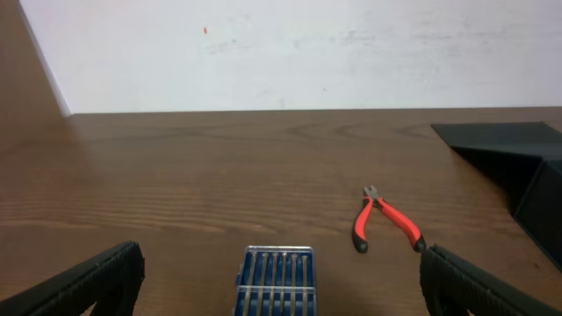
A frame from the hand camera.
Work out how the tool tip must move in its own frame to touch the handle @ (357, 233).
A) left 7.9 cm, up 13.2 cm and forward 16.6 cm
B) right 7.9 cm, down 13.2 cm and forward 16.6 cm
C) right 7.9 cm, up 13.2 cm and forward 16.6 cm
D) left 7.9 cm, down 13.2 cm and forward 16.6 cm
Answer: B)
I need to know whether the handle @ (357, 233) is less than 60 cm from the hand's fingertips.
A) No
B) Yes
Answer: B)
